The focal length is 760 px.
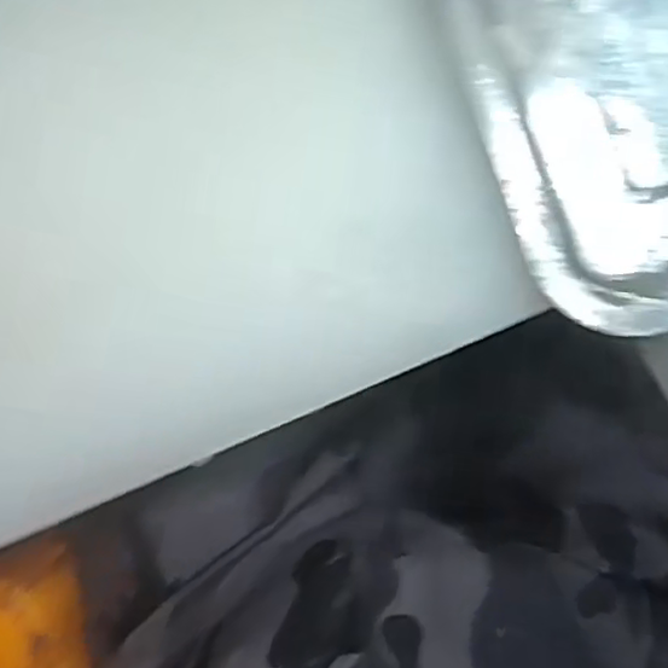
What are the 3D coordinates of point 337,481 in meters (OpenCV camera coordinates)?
(0.006, 0.084, 0.471)

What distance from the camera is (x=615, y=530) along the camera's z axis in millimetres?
402

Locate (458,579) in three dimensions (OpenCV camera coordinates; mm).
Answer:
(62, 112, 369)

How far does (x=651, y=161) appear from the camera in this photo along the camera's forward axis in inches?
11.88

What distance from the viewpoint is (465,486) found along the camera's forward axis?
422 millimetres

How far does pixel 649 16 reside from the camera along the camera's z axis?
0.30m

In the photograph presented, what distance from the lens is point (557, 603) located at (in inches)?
14.20

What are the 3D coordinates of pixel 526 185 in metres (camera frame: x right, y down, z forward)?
(0.077, -0.060, 0.289)

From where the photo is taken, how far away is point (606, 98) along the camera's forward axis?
303 millimetres

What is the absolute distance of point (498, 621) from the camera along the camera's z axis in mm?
356

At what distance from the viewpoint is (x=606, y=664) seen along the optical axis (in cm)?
35.1

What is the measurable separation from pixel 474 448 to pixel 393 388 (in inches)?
2.37

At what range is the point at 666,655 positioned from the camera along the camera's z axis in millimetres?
354
